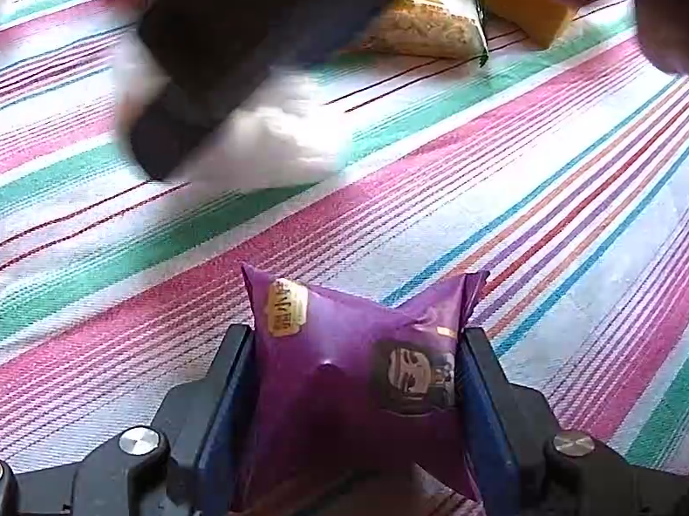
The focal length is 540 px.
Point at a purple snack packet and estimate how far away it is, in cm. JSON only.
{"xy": [354, 373], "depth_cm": 9.7}
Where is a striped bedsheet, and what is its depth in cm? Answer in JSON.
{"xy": [24, 290], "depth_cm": 12.9}
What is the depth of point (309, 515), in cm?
10.7
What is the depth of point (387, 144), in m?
0.189
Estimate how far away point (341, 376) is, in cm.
9.6
